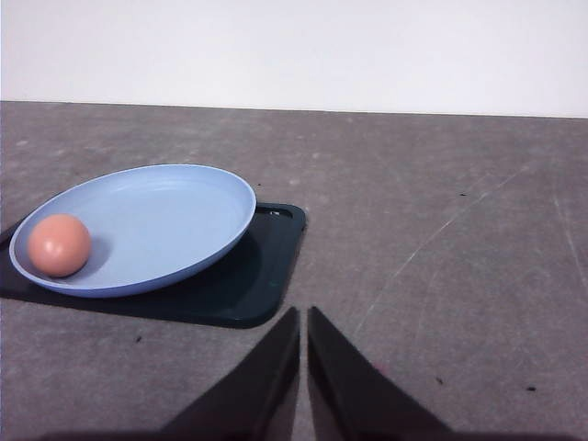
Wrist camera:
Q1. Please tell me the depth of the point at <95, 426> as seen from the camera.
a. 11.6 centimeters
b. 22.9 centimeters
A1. b

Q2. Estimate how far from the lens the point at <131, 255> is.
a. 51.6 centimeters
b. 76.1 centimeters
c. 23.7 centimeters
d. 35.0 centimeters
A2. d

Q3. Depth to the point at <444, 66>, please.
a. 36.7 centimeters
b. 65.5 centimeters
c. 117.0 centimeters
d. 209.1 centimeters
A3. b

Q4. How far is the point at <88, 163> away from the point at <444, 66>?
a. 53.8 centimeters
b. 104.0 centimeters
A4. a

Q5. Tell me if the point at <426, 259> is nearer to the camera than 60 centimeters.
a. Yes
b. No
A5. a

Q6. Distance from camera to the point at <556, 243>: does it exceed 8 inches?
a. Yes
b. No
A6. a

